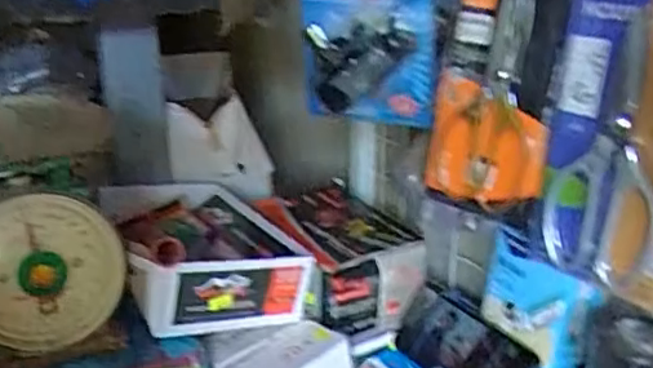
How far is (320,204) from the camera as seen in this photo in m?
0.89

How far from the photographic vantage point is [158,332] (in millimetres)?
650

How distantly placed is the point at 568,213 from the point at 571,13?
16.7 centimetres

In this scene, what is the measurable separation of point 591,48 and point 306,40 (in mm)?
261

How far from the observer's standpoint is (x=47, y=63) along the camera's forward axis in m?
1.05

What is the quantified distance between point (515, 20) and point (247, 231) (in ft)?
1.12

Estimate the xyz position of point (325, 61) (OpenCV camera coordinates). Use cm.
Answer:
(-0.1, -11.2, 68.3)

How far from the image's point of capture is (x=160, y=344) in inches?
25.67

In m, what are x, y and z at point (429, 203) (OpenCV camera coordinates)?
(0.104, 0.020, 0.745)

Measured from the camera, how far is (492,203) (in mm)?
665

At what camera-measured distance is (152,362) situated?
63.3cm

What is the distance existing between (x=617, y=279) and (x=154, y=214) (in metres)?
0.49

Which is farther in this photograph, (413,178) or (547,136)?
(413,178)

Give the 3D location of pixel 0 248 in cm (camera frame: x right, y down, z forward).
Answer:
(-27.1, 5.4, 60.4)

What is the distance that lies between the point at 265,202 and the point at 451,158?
9.77 inches

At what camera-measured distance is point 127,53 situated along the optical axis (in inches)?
30.85

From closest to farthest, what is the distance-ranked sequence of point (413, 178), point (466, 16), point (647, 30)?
point (647, 30), point (466, 16), point (413, 178)

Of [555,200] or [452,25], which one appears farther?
[452,25]

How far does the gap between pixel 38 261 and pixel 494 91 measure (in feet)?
1.37

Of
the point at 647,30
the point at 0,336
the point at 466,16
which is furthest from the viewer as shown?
the point at 466,16

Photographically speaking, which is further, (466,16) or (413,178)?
(413,178)

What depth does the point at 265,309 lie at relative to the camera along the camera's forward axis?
695mm

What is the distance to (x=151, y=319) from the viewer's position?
64.9 centimetres
